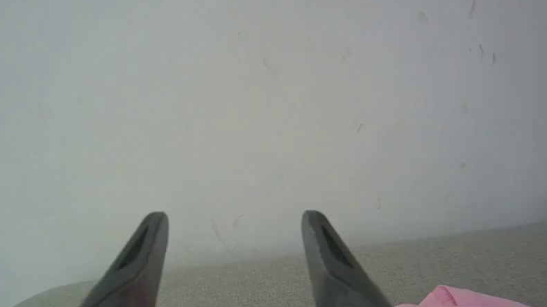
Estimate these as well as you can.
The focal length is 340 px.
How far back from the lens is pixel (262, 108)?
In this image, the depth of pixel (262, 108) is roughly 48.5 centimetres.
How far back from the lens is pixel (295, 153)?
In this image, the depth of pixel (295, 153) is roughly 51.4 centimetres.
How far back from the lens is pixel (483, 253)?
In this image, the depth of pixel (483, 253) is roughly 38.8 centimetres.
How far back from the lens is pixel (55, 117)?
In this image, the depth of pixel (55, 117) is roughly 46.9 centimetres.
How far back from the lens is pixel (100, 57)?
In this image, the depth of pixel (100, 57) is roughly 44.4 centimetres.
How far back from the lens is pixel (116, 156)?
In this image, the depth of pixel (116, 156) is roughly 49.8 centimetres.
